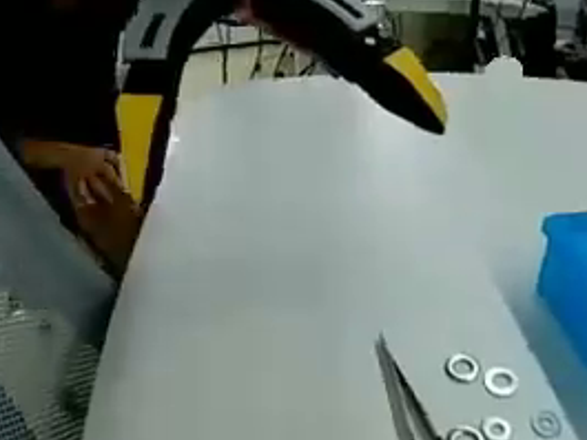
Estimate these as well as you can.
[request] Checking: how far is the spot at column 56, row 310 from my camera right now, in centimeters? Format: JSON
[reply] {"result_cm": 29.1}
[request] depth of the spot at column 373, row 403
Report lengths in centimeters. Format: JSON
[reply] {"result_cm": 22.1}
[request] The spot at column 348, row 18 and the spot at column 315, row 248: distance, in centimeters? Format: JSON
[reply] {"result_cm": 16.8}
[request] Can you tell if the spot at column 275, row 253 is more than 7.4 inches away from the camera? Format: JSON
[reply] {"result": true}
